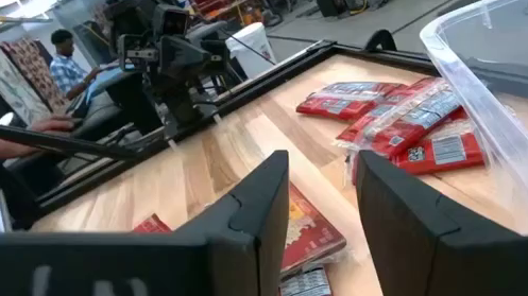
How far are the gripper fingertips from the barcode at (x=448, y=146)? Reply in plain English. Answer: Distance from the claw tips to the barcode at (x=448, y=146) is estimated at 27.4cm.
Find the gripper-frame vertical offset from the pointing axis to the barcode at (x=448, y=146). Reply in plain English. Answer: In the gripper frame, the vertical correction needed to align with the barcode at (x=448, y=146) is 10.1cm down.
